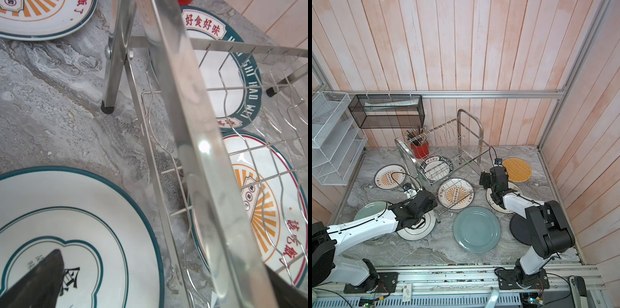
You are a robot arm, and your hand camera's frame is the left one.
The forward distance from the fingertips along the tool axis to the green-rimmed plate at (41, 213) is 62 mm.
To line the gripper up with the sunburst plate at (293, 203), it needs to move 219 mm to the right.
Taken left-right from the claw, the green-rimmed plate at (41, 213) is located 98 mm to the left.
Along where the gripper points, the separation between its tips and the sunburst plate at (293, 203) is 138 mm.
